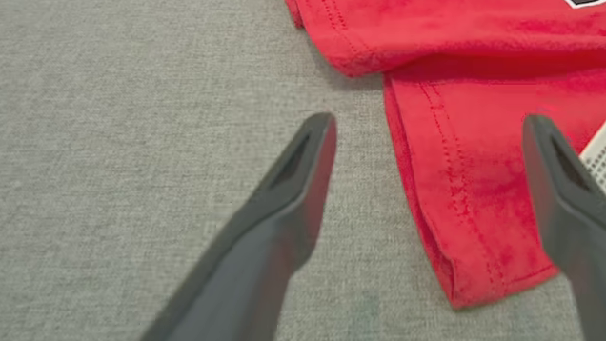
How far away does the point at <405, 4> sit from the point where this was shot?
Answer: Somewhere near 8.4 in.
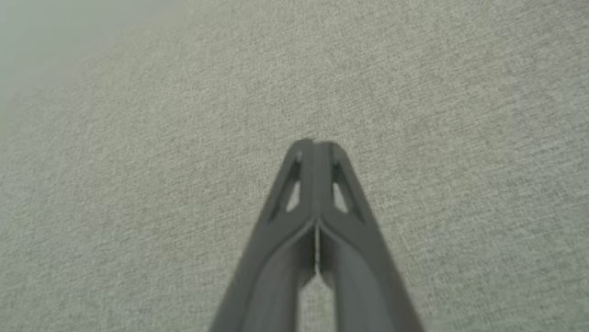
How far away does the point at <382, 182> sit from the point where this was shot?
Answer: Somewhere near 7.2 in.
